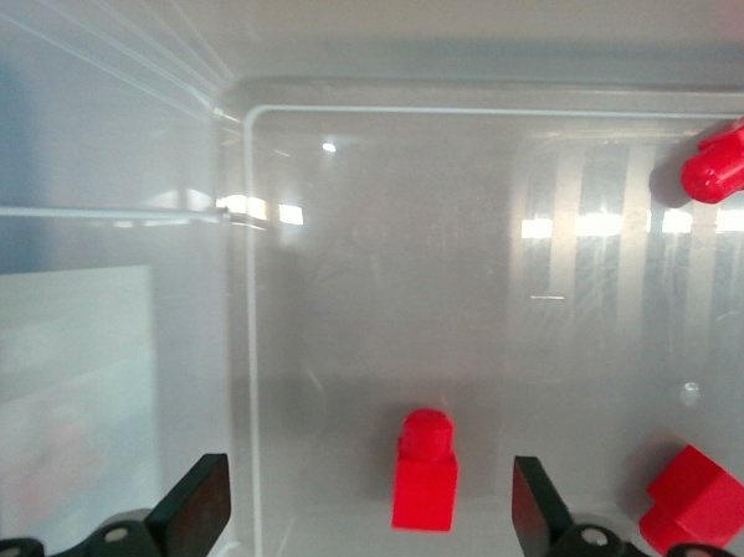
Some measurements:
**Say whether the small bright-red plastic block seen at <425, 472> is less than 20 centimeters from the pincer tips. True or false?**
True

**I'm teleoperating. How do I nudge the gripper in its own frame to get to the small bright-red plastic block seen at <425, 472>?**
Right: 2.2 centimeters / down: 2.9 centimeters / forward: 7.3 centimeters

